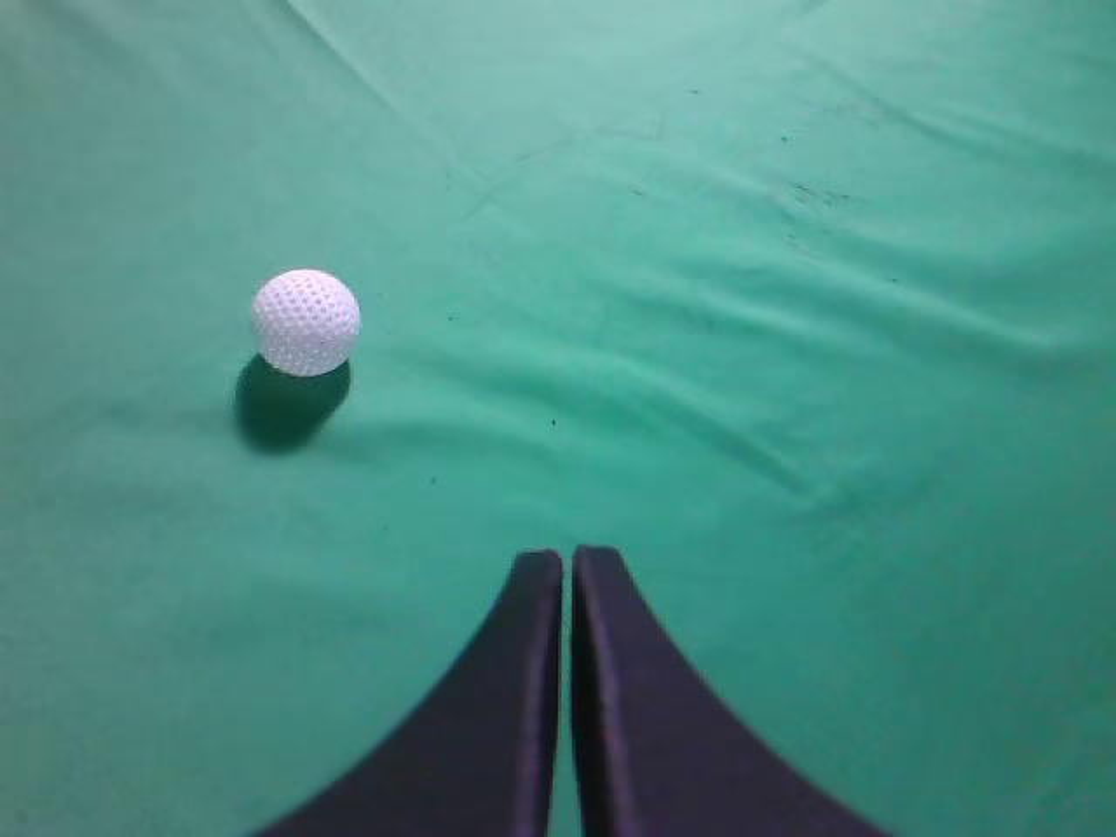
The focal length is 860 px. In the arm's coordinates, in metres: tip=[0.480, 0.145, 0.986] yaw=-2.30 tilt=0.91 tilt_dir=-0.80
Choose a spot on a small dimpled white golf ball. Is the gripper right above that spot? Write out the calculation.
Small dimpled white golf ball: pixel (304, 313)
Going straight down, the gripper lands at: (513, 778)
Offset right in the picture: about -0.083 m
Offset up in the picture: about 0.145 m
Picture right, in the arm's axes = (cos(yaw), sin(yaw)) = (cos(-2.30), sin(-2.30)) = (-0.666, -0.746)
Picture up, in the arm's axes = (-sin(yaw), cos(yaw)) = (0.746, -0.666)
Move = offset right * picture right + offset up * picture up = -0.083 * (-0.666, -0.746) + 0.145 * (0.746, -0.666) = (0.163, -0.035) m
New position = tip + move = (0.480, 0.145) + (0.163, -0.035) = (0.643, 0.110) m
Distance to move = sqrt(0.163^2 + (-0.035)^2) = 0.167 m
Lined up (within 0.02 m)? 0.167 >= 0.02, so no
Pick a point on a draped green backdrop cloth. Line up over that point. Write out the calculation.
Draped green backdrop cloth: pixel (734, 286)
Going straight down, the gripper lands at: (513, 778)
Offset right in the picture: about 0.092 m
Offset up in the picture: about 0.207 m
Picture right, in the arm's axes = (cos(yaw), sin(yaw)) = (cos(-2.30), sin(-2.30)) = (-0.666, -0.746)
Picture up, in the arm's axes = (-sin(yaw), cos(yaw)) = (0.746, -0.666)
Move = offset right * picture right + offset up * picture up = 0.092 * (-0.666, -0.746) + 0.207 * (0.746, -0.666) = (0.093, -0.206) m
New position = tip + move = (0.480, 0.145) + (0.093, -0.206) = (0.573, -0.061) m
Distance to move = sqrt(0.093^2 + (-0.206)^2) = 0.226 m
Already lined up (within 0.02 m)? 0.226 >= 0.02, so no
